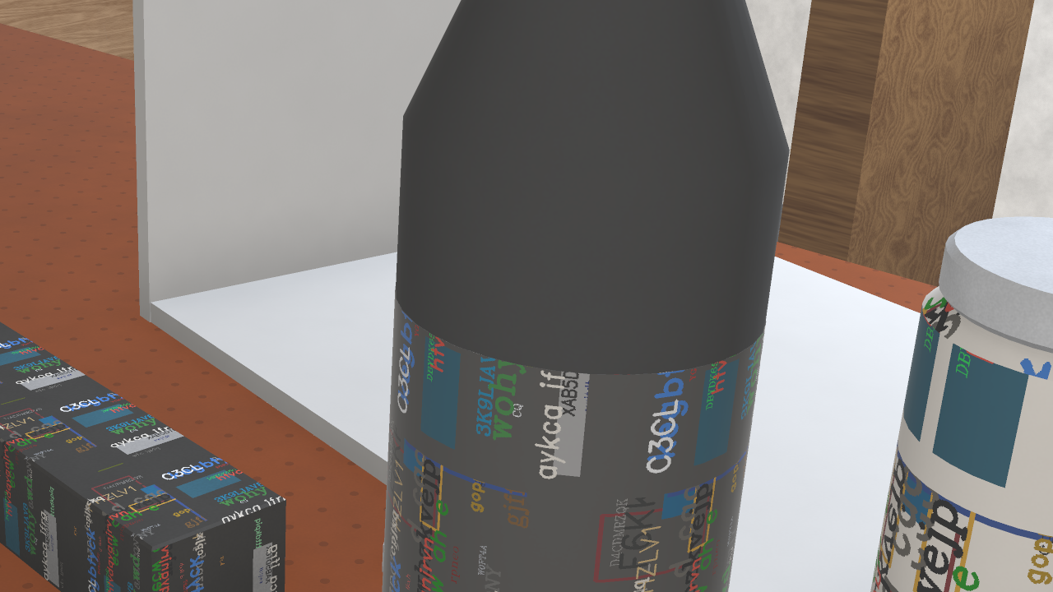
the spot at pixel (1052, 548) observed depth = 37.9 cm
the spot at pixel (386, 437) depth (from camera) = 55.4 cm
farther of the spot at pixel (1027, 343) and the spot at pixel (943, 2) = the spot at pixel (943, 2)
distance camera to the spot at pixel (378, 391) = 59.0 cm
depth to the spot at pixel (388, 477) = 31.5 cm
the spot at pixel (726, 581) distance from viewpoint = 31.8 cm
